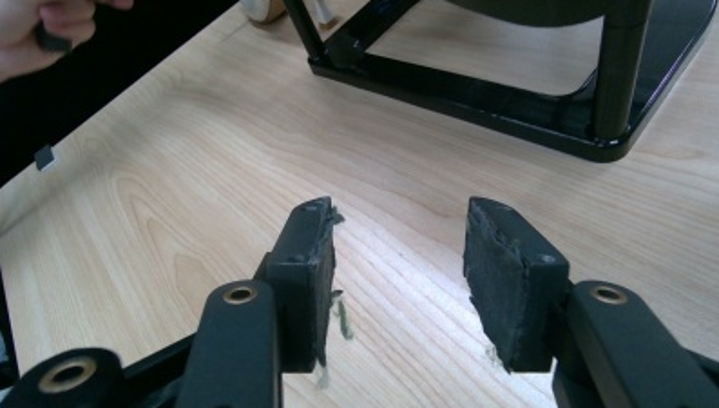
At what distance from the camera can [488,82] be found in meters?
0.259

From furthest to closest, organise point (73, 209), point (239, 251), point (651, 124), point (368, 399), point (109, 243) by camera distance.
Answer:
point (73, 209)
point (109, 243)
point (239, 251)
point (651, 124)
point (368, 399)

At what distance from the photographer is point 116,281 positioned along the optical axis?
293 mm

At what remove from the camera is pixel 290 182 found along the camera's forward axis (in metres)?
0.288

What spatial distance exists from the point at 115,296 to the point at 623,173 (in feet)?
1.096

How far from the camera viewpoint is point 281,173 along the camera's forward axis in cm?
29.8

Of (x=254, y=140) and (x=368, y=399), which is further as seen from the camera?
(x=254, y=140)

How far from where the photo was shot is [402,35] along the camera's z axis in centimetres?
35.0

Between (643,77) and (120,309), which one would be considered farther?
(120,309)

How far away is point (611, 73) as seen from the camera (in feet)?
0.570

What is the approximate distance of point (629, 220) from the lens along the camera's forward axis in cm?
18.5

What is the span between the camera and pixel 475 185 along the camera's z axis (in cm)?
22.9

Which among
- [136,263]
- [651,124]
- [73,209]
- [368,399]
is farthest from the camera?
[73,209]

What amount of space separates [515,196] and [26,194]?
1.622 feet

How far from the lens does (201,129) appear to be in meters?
0.379

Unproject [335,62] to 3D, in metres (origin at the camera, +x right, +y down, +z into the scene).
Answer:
(-0.020, -0.122, 0.340)

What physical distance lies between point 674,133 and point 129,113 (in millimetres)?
506

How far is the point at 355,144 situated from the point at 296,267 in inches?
8.77

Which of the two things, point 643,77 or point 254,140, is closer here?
point 643,77

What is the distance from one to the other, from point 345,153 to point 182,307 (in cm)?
15.0

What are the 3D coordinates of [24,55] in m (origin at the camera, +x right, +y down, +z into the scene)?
(-0.265, -0.118, 0.318)

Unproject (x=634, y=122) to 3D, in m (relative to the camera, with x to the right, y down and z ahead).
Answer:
(0.144, -0.043, 0.201)

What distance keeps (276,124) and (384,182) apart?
5.18 inches
